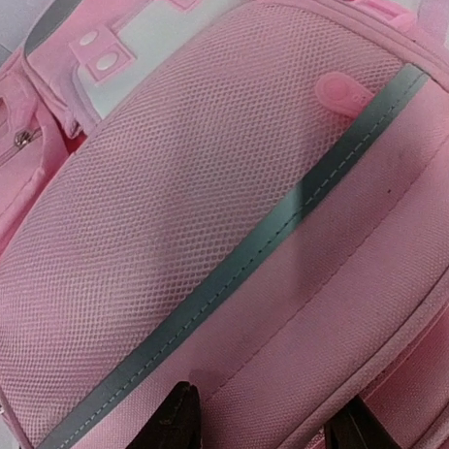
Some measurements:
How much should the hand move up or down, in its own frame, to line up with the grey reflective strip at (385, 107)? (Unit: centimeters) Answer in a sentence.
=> The gripper's vertical error to the grey reflective strip at (385, 107), expressed in its own frame, is 7.8 cm up.
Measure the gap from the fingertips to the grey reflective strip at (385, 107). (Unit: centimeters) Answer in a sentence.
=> Measured from the fingertips, the grey reflective strip at (385, 107) is 9.8 cm away.
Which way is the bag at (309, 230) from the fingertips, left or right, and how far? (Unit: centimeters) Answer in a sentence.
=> For the fingers to line up with the bag at (309, 230), the hand should shift 1.0 cm to the right.
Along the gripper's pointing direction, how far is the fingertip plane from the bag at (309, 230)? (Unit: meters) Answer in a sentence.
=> The gripper's remaining advance to be level with the bag at (309, 230) is 0.023 m.
